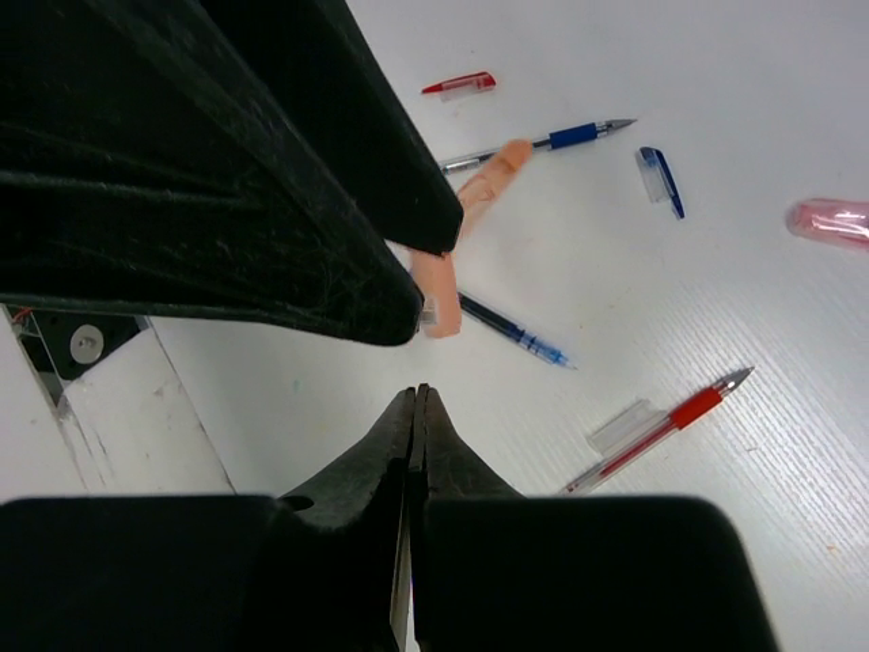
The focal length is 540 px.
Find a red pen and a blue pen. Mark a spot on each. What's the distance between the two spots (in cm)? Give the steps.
Red pen: pixel (653, 428), depth: about 30.4 cm
Blue pen: pixel (481, 313), depth: about 33.8 cm
Gap across the image: about 11.6 cm
Depth gap = 33.8 - 30.4 = 3.4 cm
Straight-line distance = sqrt(gap across the image^2 + depth gap^2) = sqrt(11.6^2 + 3.4^2) = 12.1 cm
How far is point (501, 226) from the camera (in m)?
0.347
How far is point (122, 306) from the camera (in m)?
0.095
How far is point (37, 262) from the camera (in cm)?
9.6
